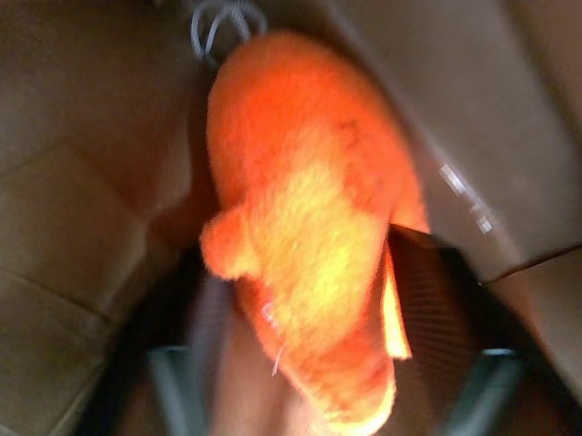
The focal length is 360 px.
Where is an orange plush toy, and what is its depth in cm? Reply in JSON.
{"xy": [309, 237], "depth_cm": 7.9}
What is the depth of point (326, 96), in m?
0.089
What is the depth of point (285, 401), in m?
0.100
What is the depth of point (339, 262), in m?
0.079
